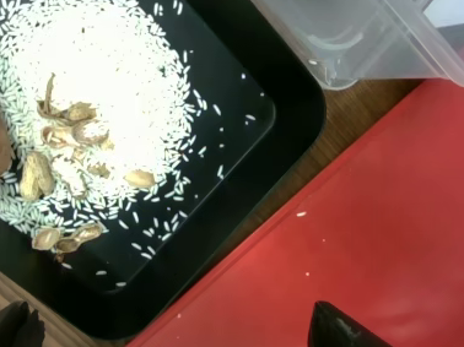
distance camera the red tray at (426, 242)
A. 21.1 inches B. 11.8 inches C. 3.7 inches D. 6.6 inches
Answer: B. 11.8 inches
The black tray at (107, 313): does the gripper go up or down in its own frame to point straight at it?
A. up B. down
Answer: B. down
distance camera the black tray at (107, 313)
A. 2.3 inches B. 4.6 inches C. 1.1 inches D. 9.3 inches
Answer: D. 9.3 inches
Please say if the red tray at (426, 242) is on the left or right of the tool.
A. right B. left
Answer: A. right
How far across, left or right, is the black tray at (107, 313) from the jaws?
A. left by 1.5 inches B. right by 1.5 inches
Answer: A. left by 1.5 inches
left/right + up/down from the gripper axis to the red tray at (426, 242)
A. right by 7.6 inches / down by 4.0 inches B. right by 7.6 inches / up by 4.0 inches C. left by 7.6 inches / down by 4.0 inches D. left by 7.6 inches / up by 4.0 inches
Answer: A. right by 7.6 inches / down by 4.0 inches
